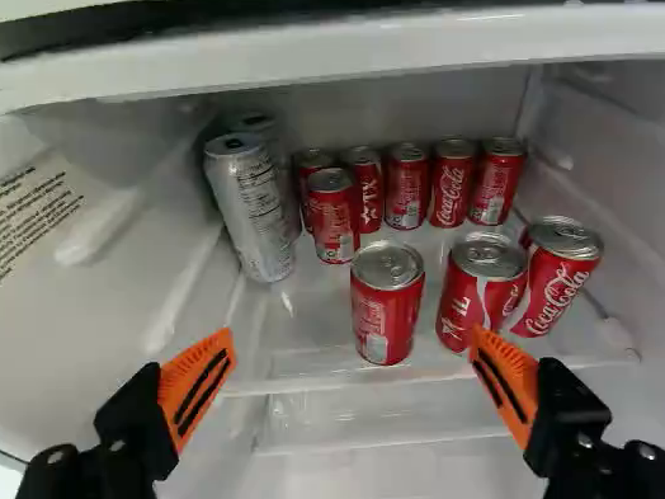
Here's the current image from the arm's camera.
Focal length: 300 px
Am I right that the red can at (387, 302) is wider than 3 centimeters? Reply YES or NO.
YES
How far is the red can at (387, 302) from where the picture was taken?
That's 216 millimeters.
